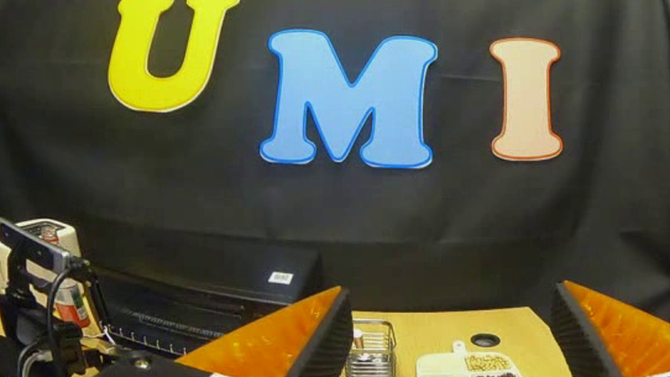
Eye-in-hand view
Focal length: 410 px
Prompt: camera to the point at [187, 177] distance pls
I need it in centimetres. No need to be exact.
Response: 80 cm

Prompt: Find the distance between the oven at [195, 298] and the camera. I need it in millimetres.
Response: 460 mm

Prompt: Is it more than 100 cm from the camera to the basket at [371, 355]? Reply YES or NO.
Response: NO

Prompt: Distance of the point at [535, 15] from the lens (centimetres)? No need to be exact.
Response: 72 cm

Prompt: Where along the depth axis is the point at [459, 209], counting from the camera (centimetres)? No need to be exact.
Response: 76 cm

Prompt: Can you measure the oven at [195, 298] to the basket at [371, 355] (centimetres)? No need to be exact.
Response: 26 cm

